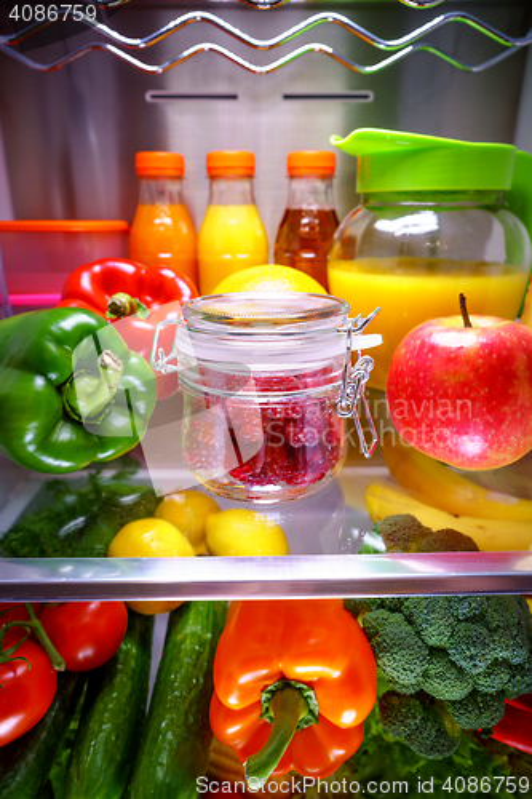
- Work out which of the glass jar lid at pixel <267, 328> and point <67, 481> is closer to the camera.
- the glass jar lid at pixel <267, 328>
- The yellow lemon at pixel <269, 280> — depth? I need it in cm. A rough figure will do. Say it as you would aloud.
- forty-eight centimetres
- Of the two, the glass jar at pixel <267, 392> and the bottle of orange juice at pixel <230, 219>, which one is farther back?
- the bottle of orange juice
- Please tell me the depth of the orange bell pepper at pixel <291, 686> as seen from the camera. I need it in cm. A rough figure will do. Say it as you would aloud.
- forty-one centimetres
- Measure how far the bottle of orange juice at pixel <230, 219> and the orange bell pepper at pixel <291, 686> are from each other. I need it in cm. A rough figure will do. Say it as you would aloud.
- thirty-six centimetres
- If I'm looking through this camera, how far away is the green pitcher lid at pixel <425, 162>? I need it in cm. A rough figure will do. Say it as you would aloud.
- forty-four centimetres
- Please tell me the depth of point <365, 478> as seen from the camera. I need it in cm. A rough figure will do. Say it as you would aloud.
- forty-four centimetres
